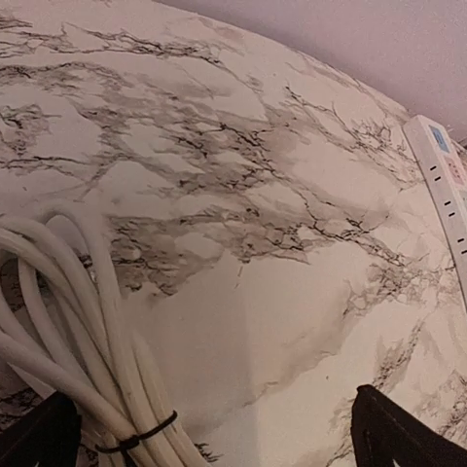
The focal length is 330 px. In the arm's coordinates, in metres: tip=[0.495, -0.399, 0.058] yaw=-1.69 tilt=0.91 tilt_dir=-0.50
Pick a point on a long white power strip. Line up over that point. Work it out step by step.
Long white power strip: at (449, 182)
Where the gripper would land: (169, 399)
Error right in the image ≈ 0.284 m
Error up in the image ≈ 0.175 m
Image right, in the arm's axes = (cos(yaw), sin(yaw)) = (cos(-1.69), sin(-1.69)) = (-0.119, -0.993)
Image up, in the arm's axes = (-sin(yaw), cos(yaw)) = (0.993, -0.119)
Move = error right × image right + error up × image up = 0.284 × (-0.119, -0.993) + 0.175 × (0.993, -0.119) = (0.140, -0.303) m
Goal = tip + move = (0.495, -0.399) + (0.140, -0.303) = (0.635, -0.702) m
Distance to move = √(0.140² + (-0.303)²) = 0.334 m
Lined up already (within 0.02 m)? 0.334 ≥ 0.02, so no
